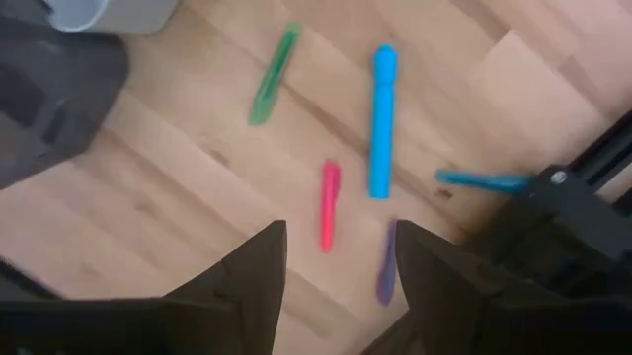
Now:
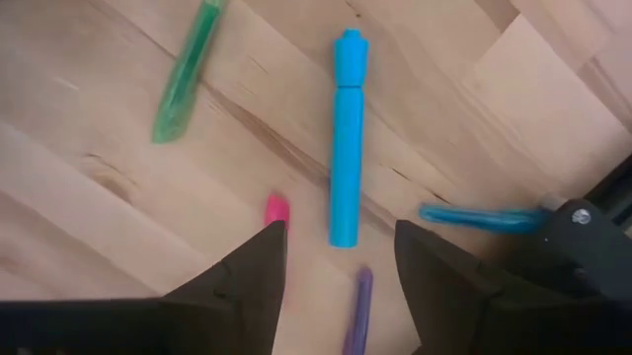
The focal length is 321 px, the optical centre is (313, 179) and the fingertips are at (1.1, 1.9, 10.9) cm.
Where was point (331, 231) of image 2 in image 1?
[370, 187]
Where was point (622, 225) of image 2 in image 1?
[594, 185]
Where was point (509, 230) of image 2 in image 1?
[503, 189]
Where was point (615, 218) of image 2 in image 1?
[589, 180]
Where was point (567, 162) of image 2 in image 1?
[550, 138]
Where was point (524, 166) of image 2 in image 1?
[516, 141]
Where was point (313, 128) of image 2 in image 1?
[358, 115]
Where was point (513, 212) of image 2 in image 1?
[507, 176]
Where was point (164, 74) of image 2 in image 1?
[258, 79]
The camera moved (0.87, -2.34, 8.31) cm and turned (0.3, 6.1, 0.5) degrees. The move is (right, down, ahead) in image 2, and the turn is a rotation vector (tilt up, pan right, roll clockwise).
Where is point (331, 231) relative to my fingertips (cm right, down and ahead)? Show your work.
Match in image 1: (370, 187)
Lens distortion: small
Without the rotation = (370, 187) rotated by (-0.3, -6.1, -0.5) degrees = (335, 188)
Disparity in y = 188 - 231 = -43 px
Pixels from centre = 188 - 179 = 9 px
Depth = (focal length * move down - pixels from centre * move ahead) / disparity = (321 * (-2.34) - 9 * 8.31) / (-43) = (-751.14 - 74.79) / (-43) = -825.93 / (-43) = 19.2 cm
Right of the camera = (x - centre x) * depth / focal length = (331 - 313) * 19.2 / 321 = 1.1 cm
Down from the camera = (y - centre y) * depth / focal length = (231 - 179) * 19.2 / 321 = 3.1 cm
From the fingertips = (right, down, depth) - fingertips = (1.1, 3.1, 19.2) - (1.1, 1.9, 10.9) = (0.0, 1.2, 8.3) cm
Between the fingers? no
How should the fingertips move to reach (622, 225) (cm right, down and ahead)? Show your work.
Match in image 1: (594, 185)
Lens distortion: small
Without the rotation = (594, 185) rotated by (-0.3, -6.1, -0.5) degrees = (539, 184)
Disparity in x = 539 - 622 = -83 px
Pixels from centre = 539 - 313 = 226 px
Depth = (focal length * move right - pixels from centre * move ahead) / disparity = (321 * 0.87 - 226 * 8.31) / (-83) = (279.27 - 1878.06) / (-83) = -1598.79 / (-83) = 19.3 cm
Right of the camera: about 18.8 cm
Down from the camera: about 2.8 cm
From the fingertips = (right, down, depth) - fingertips = (18.8, 2.8, 19.3) - (1.1, 1.9, 10.9) = (17.7, 0.9, 8.4) cm
Between the fingers? no
